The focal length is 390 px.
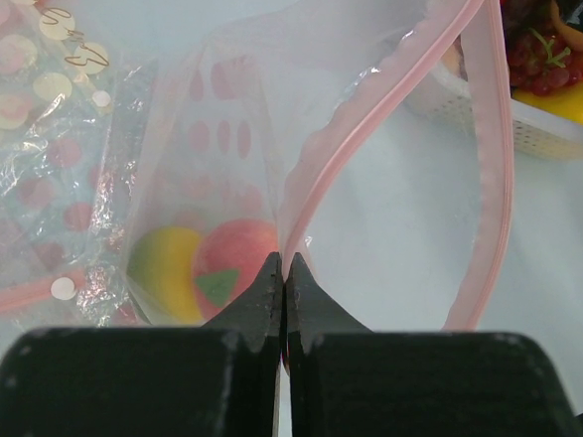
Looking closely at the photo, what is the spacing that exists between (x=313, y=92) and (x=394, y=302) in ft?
0.724

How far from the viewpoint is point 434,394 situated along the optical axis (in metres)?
0.032

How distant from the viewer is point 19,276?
0.296m

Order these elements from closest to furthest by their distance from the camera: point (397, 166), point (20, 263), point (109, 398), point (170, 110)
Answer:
point (109, 398) → point (20, 263) → point (170, 110) → point (397, 166)

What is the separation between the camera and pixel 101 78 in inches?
13.58

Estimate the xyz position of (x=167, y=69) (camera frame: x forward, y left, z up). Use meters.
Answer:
(0.362, 0.117, 0.141)

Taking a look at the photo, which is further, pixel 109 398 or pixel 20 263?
pixel 20 263

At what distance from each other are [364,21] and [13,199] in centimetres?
37.8

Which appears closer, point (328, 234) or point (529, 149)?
point (328, 234)

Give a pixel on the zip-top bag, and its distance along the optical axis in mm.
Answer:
(221, 163), 361 mm

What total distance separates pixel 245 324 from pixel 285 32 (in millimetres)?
386

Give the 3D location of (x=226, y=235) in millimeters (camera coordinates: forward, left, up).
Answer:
(333, 55, -14)

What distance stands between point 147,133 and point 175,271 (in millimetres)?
127

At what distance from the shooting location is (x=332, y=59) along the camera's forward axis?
1.326 ft

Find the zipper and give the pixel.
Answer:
(497, 153)

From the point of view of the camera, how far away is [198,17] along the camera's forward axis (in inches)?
14.96

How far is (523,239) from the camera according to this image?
41.0 cm

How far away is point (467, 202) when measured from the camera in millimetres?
404

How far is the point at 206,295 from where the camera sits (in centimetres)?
31.1
